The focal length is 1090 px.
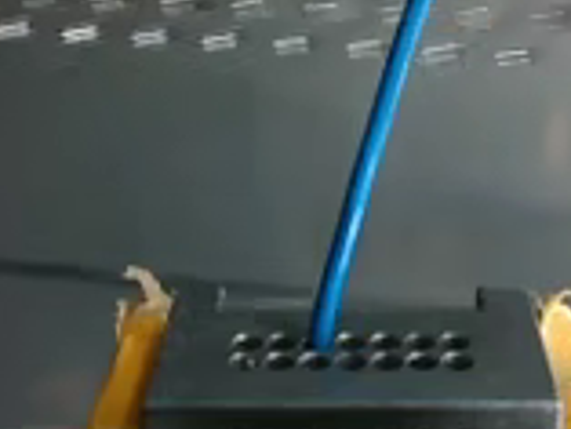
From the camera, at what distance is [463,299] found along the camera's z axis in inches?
11.68

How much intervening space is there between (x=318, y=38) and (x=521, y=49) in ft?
0.176

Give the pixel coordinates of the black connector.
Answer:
(358, 416)

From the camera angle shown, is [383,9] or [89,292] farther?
[89,292]

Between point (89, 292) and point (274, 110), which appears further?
point (89, 292)

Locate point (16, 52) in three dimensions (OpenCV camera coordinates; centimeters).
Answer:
(-7.5, -4.5, 31.0)

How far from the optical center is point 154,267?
31.3cm

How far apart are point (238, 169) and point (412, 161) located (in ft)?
0.159

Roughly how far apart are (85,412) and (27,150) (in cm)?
7.8

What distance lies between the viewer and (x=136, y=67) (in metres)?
0.303

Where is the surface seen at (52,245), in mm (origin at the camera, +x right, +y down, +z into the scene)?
(-67, 9, 319)

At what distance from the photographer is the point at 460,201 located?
290mm

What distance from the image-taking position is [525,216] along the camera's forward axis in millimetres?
287

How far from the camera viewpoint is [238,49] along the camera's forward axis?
0.296 metres

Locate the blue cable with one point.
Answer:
(412,16)

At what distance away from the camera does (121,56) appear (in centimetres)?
30.3

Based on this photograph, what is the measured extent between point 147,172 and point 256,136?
3.4 centimetres

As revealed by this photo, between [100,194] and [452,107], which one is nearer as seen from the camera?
[452,107]

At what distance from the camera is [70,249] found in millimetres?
318
